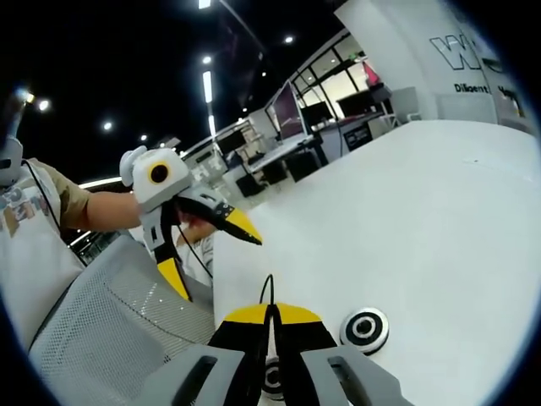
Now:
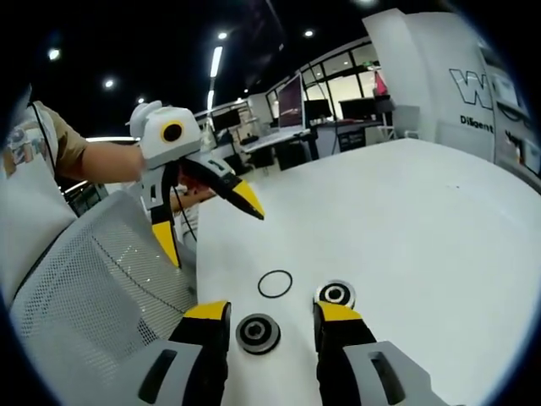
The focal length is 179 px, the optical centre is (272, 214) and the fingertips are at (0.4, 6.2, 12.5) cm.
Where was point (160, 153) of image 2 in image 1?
[152, 196]
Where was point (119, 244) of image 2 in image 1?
[130, 288]
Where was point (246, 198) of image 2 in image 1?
[240, 225]
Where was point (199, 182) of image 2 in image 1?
[197, 216]
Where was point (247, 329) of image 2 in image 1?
[266, 376]
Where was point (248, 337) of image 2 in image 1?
[268, 386]
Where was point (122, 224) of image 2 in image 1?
[130, 268]
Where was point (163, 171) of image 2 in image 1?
[161, 211]
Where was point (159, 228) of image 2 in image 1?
[164, 267]
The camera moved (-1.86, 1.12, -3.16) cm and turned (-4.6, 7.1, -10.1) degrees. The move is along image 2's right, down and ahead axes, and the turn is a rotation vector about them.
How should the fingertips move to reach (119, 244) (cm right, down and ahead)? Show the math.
Match in image 1: (130, 288)
Lens distortion: too large to triangulate
Depth by eye ≈ 19.1 cm
Right of the camera ≈ -22.7 cm
Down from the camera ≈ 4.5 cm
From the fingertips = (right, down, depth) − fingertips = (-22.7, 4.5, 19.1) − (0.4, 6.2, 12.5) = (-23.1, -1.7, 6.6) cm
Between the fingers? no
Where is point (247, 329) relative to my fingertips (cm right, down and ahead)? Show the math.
Match in image 1: (266, 376)
Lens distortion: too large to triangulate
Depth by eye ≈ 14.4 cm
Right of the camera ≈ -2.4 cm
Down from the camera ≈ 10.9 cm
From the fingertips = (right, down, depth) − fingertips = (-2.4, 10.9, 14.4) − (0.4, 6.2, 12.5) = (-2.8, 4.7, 1.9) cm
Between the fingers? no
